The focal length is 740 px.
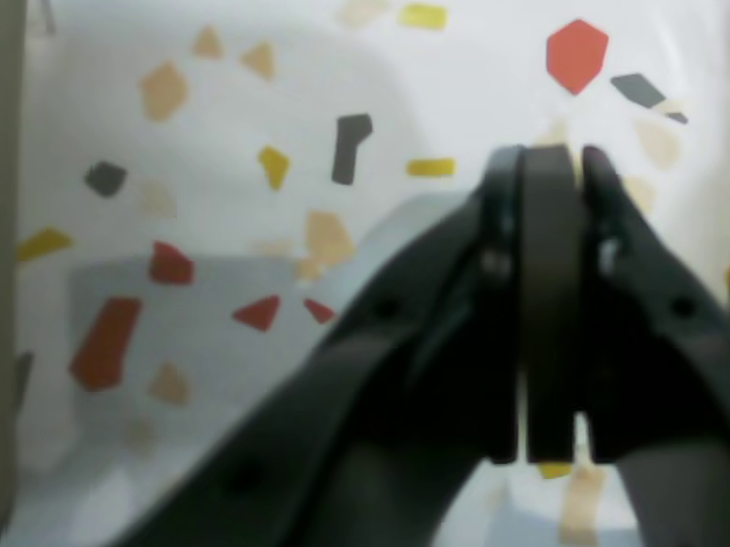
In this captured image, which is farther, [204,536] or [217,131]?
[217,131]

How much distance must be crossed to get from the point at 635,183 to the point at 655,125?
1.2 cm

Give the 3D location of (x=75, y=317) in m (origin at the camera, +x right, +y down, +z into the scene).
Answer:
(-0.056, 0.009, 0.168)

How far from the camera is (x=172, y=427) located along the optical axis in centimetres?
17.1

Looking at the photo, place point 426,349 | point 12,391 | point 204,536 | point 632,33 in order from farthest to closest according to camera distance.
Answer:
point 12,391 > point 632,33 > point 426,349 > point 204,536

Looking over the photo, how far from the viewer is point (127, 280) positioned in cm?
16.6

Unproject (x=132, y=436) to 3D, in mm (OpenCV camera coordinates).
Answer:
(-46, 34, 172)

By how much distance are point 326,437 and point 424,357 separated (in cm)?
1.6

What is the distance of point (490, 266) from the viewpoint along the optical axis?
0.314ft

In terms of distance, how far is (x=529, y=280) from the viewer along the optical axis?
9.6 centimetres

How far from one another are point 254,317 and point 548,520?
7.6 cm

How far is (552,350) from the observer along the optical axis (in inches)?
3.75

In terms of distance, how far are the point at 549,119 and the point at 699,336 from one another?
0.079 metres

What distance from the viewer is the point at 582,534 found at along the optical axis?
0.155 meters

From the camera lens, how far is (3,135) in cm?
17.2

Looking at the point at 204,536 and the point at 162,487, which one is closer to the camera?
the point at 204,536

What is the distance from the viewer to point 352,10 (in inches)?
5.89

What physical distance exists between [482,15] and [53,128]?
0.087 metres

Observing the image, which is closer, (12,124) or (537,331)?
(537,331)

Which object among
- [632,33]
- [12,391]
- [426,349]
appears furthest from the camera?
[12,391]

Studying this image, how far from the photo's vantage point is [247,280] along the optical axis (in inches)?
6.44

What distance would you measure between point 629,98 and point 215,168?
0.085m

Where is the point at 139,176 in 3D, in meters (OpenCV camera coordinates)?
(-0.043, -0.020, 0.161)
